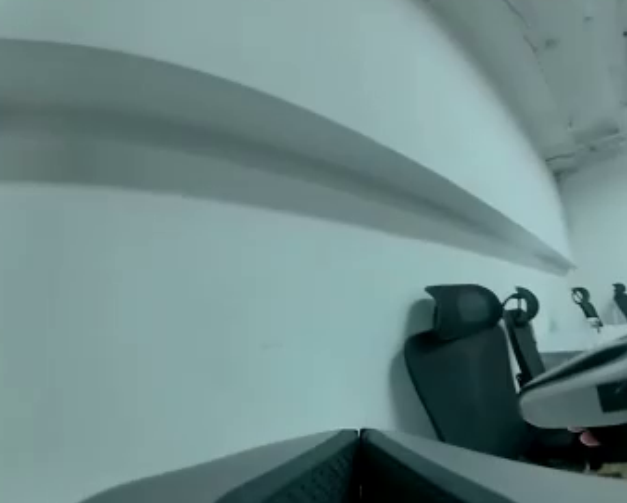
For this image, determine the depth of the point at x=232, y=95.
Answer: Roughly 48.2 cm.
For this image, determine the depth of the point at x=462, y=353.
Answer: Roughly 74.1 cm.
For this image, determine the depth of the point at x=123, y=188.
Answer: Roughly 46.9 cm.
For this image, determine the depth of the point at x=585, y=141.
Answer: Roughly 257.0 cm.
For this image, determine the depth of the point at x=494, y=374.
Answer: Roughly 75.1 cm.
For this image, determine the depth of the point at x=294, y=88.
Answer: Roughly 54.2 cm.
